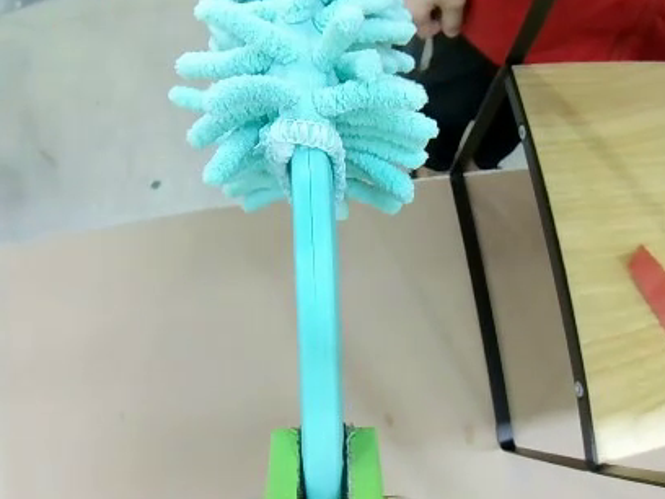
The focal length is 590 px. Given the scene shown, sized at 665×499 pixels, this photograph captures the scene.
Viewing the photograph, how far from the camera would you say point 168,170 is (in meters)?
1.419

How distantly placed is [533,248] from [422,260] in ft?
0.283

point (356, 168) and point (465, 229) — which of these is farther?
point (465, 229)

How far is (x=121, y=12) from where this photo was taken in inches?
61.41

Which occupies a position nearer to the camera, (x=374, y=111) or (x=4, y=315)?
(x=374, y=111)

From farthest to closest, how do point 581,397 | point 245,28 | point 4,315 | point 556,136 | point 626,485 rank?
point 4,315
point 626,485
point 556,136
point 581,397
point 245,28

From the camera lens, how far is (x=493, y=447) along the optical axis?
38.9 cm

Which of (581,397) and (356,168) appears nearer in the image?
(356,168)

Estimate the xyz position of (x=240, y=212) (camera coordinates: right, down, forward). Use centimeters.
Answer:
(-6.8, -2.8, 43.6)

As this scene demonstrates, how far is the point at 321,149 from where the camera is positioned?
13.7cm

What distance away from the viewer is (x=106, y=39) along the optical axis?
153.5 centimetres

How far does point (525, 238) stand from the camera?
0.430 metres

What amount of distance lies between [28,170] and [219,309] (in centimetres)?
127.1

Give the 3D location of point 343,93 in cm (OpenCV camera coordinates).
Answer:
(0.3, -3.7, 13.7)

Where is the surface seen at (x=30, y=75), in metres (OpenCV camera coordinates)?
(-0.864, -0.517, 1.510)

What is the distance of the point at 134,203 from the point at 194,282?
1058 millimetres

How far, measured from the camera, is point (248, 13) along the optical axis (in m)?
0.139

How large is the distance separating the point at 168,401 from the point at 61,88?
138.6 centimetres

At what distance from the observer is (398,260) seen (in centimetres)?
42.5

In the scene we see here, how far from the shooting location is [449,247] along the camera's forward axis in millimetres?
428

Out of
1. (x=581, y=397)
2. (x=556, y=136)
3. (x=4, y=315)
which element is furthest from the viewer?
(x=4, y=315)

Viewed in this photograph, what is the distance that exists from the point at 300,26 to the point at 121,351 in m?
0.330

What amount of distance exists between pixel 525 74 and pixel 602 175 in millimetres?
64
